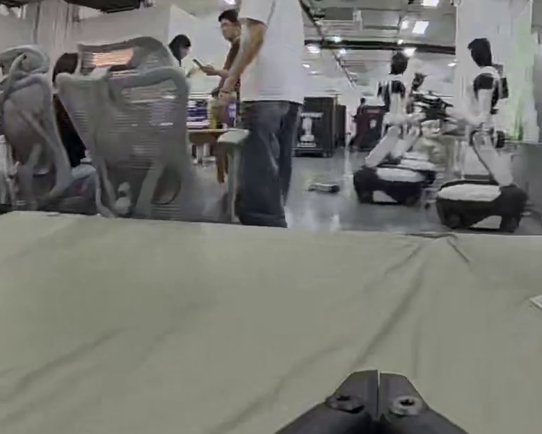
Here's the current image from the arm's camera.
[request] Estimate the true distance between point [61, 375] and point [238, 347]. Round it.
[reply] The Euclidean distance from point [61, 375] to point [238, 347] measures 24 cm.
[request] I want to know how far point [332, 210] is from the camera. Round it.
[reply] The depth of point [332, 210] is 354 cm.
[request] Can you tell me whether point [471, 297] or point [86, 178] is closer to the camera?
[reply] Between point [471, 297] and point [86, 178], the one more in the foreground is point [471, 297].
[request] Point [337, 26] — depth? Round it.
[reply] The distance between the lens and point [337, 26] is 680 cm.
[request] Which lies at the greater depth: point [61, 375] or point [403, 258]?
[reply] Comparing how far point [61, 375] and point [403, 258] are from the camera, the farther is point [403, 258].
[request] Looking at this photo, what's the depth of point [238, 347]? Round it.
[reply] The distance from the camera to point [238, 347] comes out to 53 cm.
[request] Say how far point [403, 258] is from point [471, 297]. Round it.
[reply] Straight-line distance, point [403, 258] to point [471, 297]: 23 cm.
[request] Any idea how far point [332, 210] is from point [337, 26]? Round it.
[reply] The distance from point [332, 210] to point [337, 26] is 481 cm.
